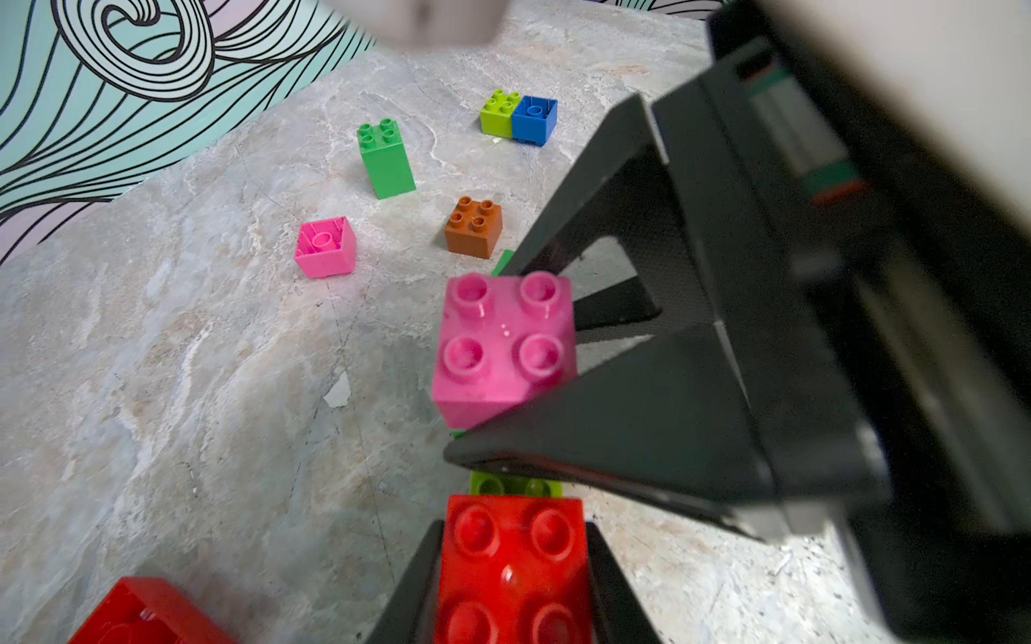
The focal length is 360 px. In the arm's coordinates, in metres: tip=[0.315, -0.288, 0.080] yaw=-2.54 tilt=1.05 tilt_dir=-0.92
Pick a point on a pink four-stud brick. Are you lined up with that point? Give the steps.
Pink four-stud brick: pixel (506, 344)
Where the gripper would land, going straight down: (509, 533)
Gap right in the picture ≈ 0.002 m
Gap up in the picture ≈ 0.031 m
Picture right, in the arm's axes = (cos(yaw), sin(yaw)) = (cos(-2.54), sin(-2.54)) = (-0.824, -0.566)
Picture up, in the arm's axes = (-sin(yaw), cos(yaw)) = (0.566, -0.824)
Move = gap right * picture right + gap up * picture up = 0.002 * (-0.824, -0.566) + 0.031 * (0.566, -0.824) = (0.016, -0.027) m
Goal = tip + move = (0.315, -0.288) + (0.016, -0.027) = (0.331, -0.315) m
Distance to move = sqrt(0.016^2 + (-0.027)^2) = 0.031 m
Lined up (within 0.02 m)? 0.031 >= 0.02, so no
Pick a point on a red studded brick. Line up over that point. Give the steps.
Red studded brick: pixel (514, 575)
Where the gripper would land, going straight down: (509, 533)
Gap right in the picture ≈ 0.002 m
Gap up in the picture ≈ -0.009 m
Picture right, in the arm's axes = (cos(yaw), sin(yaw)) = (cos(-2.54), sin(-2.54)) = (-0.824, -0.566)
Picture up, in the arm's axes = (-sin(yaw), cos(yaw)) = (0.566, -0.824)
Move = gap right * picture right + gap up * picture up = 0.002 * (-0.824, -0.566) + (-0.009) * (0.566, -0.824) = (-0.007, 0.006) m
Goal = tip + move = (0.315, -0.288) + (-0.007, 0.006) = (0.308, -0.282) m
Distance to move = sqrt((-0.007)^2 + 0.006^2) = 0.009 m
Lined up to begin with (within 0.02 m)? 0.009 < 0.02, so yes
